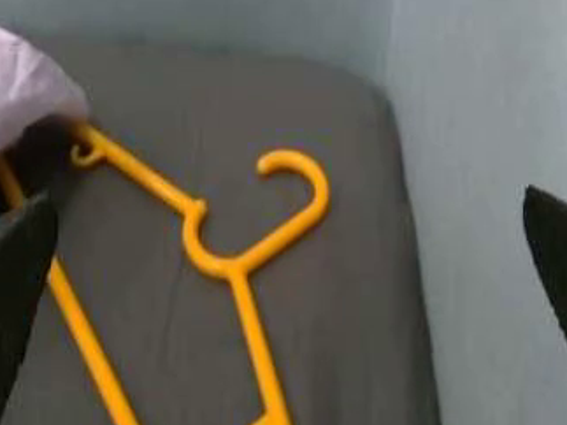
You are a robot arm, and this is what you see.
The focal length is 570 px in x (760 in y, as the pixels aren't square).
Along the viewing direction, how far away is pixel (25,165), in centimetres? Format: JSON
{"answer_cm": 41.2}

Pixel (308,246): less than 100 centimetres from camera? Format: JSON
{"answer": true}

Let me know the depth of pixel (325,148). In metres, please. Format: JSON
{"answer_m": 0.482}

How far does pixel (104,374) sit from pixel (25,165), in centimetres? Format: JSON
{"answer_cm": 16.2}

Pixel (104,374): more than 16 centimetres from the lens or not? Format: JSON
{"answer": true}

